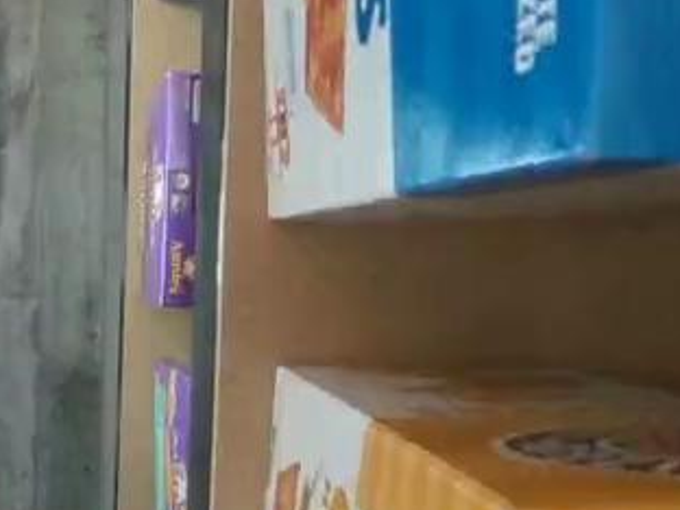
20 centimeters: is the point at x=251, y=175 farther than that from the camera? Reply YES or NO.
YES.
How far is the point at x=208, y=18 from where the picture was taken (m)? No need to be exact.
0.38 meters, roughly.
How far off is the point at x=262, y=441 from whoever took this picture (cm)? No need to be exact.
The camera is 33 centimeters from the point at x=262, y=441.
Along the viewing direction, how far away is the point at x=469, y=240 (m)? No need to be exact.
It's roughly 0.34 meters from the lens.
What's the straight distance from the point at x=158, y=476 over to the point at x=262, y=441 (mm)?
Just about 623 millimeters.
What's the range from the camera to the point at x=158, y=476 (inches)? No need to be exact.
37 inches.
